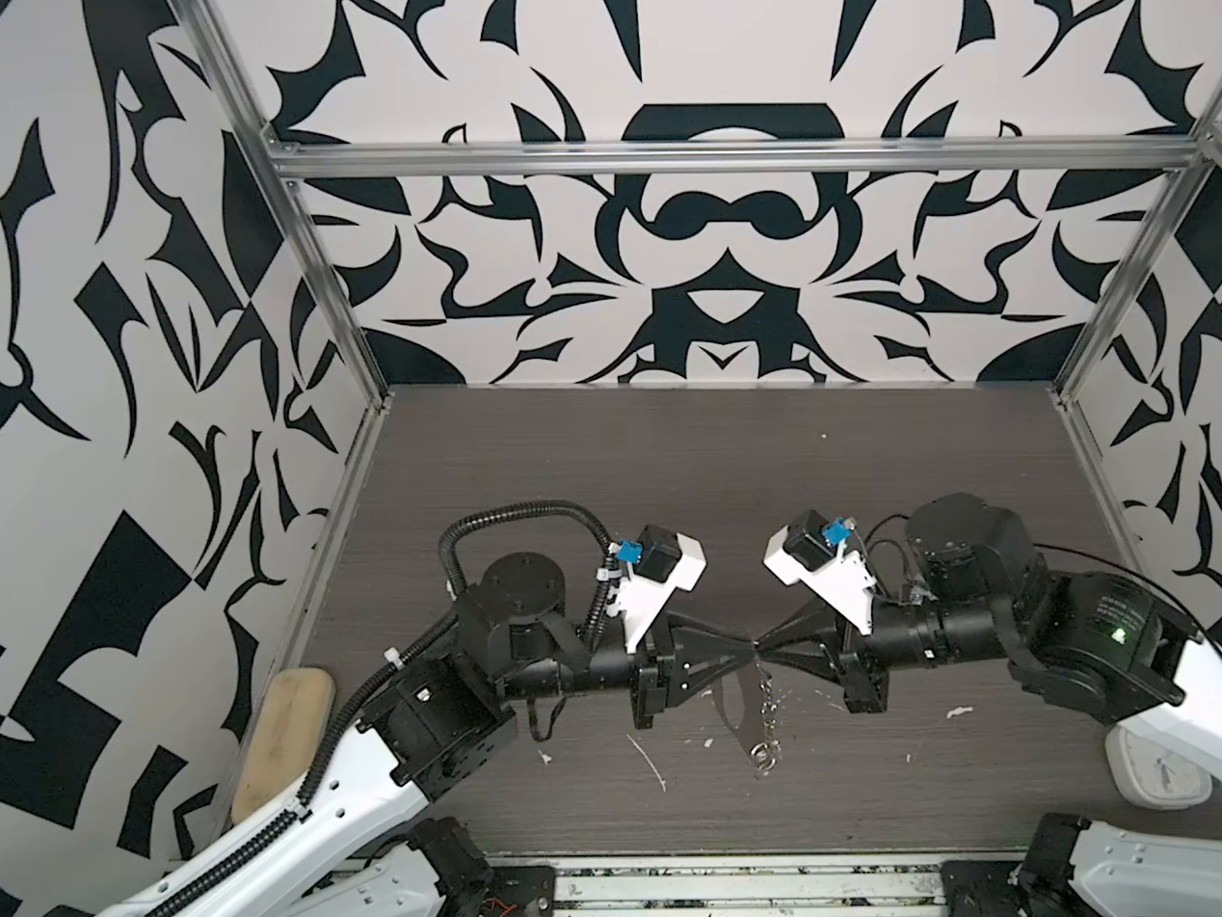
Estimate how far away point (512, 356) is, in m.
1.23
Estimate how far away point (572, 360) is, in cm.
123.0
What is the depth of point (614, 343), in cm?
121.1
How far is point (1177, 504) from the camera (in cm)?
100.4
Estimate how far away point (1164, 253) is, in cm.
103.6
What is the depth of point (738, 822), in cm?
80.8
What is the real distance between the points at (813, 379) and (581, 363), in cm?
40.3
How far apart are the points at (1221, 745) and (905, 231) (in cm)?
81.5
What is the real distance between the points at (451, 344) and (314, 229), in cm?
26.0
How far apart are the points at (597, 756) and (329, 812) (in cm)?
43.2
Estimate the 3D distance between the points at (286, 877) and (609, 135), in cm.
85.6
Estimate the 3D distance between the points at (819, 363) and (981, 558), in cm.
82.9
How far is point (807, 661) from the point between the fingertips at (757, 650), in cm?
4.3
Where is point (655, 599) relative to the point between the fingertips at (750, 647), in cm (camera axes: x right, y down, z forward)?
-7.4, -5.2, -6.4
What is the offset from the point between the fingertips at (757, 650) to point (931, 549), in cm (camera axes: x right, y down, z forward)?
9.9, -9.9, -13.4
